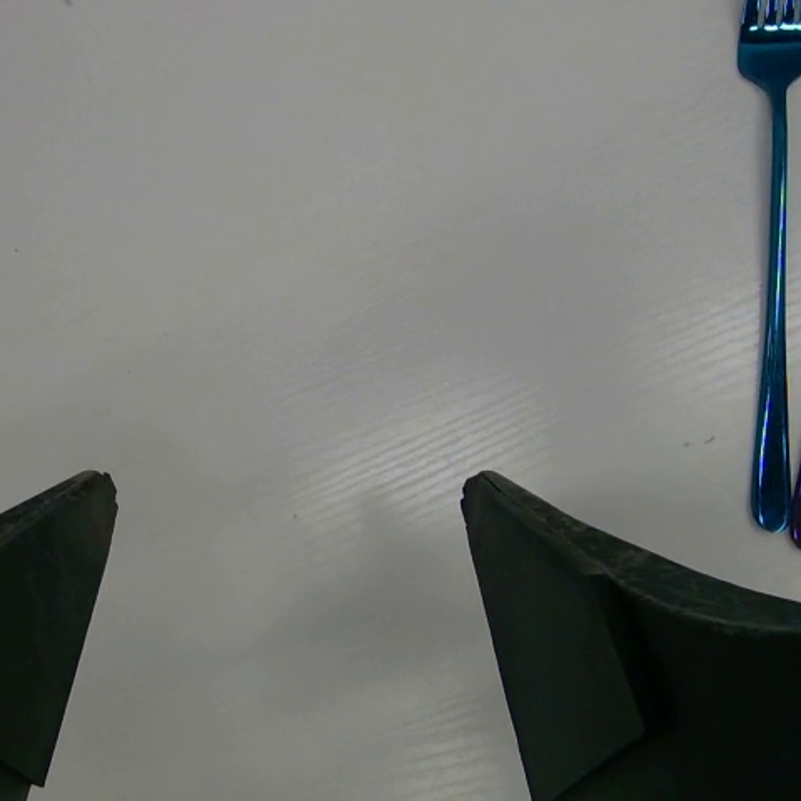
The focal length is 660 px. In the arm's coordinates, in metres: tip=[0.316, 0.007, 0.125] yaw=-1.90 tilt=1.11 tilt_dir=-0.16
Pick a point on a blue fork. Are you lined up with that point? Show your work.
Blue fork: at (778, 32)
Spot straight below the gripper: (393, 503)
Error right in the image ~ 0.147 m
Error up in the image ~ 0.161 m
Image right, in the arm's axes = (cos(yaw), sin(yaw)) = (cos(-1.90), sin(-1.90)) = (-0.323, -0.946)
Image up, in the arm's axes = (-sin(yaw), cos(yaw)) = (0.946, -0.323)
Move = error right * image right + error up * image up = 0.147 * (-0.323, -0.946) + 0.161 * (0.946, -0.323) = (0.105, -0.191) m
Target = tip + move = (0.316, 0.007) + (0.105, -0.191) = (0.421, -0.184) m
Distance to move = sqrt(0.105**2 + (-0.191)**2) = 0.218 m
Lined up (within 0.02 m)? 0.218 >= 0.02, so no
